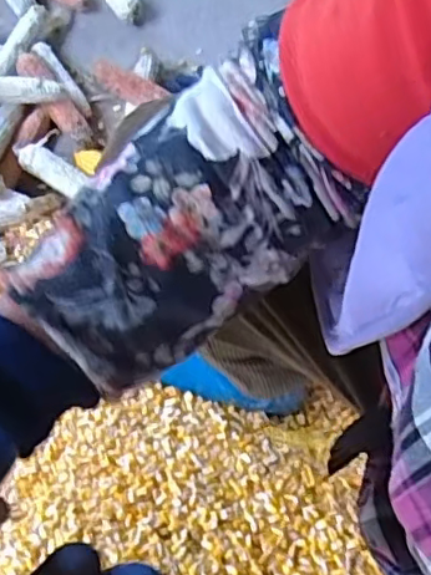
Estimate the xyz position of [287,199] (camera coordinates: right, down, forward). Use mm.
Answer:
(33, -42, 350)

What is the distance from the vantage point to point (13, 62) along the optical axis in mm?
1139

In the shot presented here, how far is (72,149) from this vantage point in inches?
41.56

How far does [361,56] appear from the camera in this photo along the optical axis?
29.5 cm

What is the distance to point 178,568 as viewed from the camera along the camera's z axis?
63.6cm

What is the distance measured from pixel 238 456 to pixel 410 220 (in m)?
0.56

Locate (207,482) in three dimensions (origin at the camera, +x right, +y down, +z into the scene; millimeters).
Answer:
(-10, 196, 711)

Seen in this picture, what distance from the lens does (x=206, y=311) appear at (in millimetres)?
349

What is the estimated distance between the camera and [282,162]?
346mm

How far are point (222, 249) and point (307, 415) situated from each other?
54.3 cm

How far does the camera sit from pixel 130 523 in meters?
0.66

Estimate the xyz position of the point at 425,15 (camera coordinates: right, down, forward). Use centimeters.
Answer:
(7.3, -9.6, 26.4)

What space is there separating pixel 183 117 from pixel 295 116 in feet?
0.18

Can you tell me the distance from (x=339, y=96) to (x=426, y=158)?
0.09m

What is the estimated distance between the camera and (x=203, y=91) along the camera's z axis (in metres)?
0.36

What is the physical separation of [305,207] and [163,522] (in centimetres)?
41.4

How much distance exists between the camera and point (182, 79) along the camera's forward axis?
44.91 inches

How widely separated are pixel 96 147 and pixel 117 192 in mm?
748
